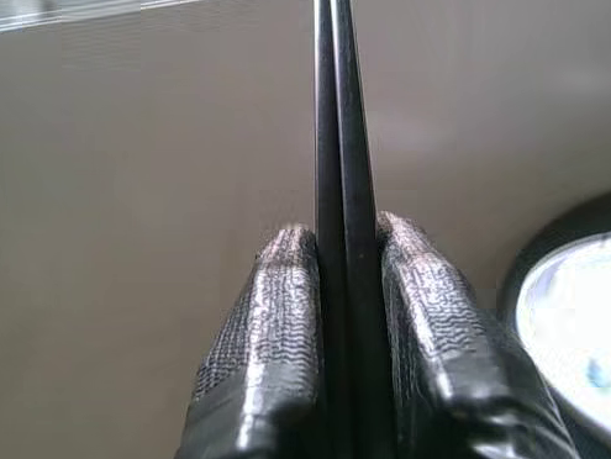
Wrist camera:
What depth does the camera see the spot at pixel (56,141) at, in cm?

35.4 centimetres

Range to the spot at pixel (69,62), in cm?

33.6 centimetres

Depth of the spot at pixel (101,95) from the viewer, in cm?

35.0 centimetres

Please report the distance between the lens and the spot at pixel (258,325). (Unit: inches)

2.5 inches

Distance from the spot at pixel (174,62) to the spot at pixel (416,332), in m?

0.340 metres

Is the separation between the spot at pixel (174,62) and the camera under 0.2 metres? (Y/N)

N

